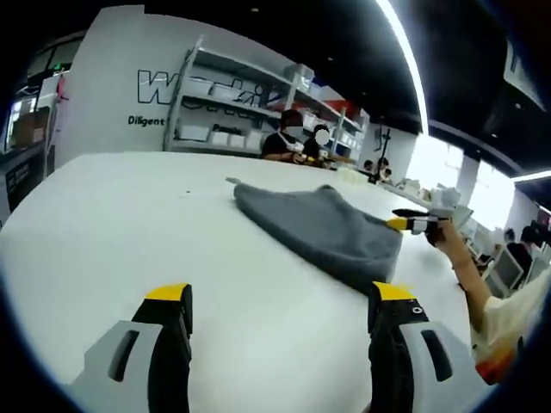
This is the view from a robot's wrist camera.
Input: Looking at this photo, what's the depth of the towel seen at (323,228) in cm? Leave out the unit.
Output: 34.4
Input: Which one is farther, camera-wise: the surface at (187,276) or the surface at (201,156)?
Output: surface at (201,156)
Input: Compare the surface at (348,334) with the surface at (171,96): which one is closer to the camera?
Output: surface at (348,334)
